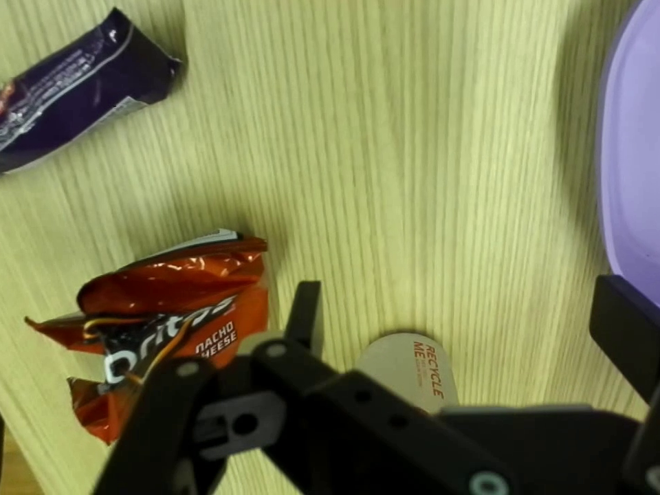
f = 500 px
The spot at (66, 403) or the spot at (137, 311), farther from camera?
The spot at (66, 403) is more distant.
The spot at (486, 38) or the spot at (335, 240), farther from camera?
The spot at (335, 240) is more distant.
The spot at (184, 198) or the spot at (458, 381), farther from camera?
The spot at (458, 381) is more distant.
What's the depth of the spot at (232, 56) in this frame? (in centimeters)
It's about 23.4 centimetres away.
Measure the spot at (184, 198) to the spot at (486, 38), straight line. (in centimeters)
My estimate is 16.7 centimetres.
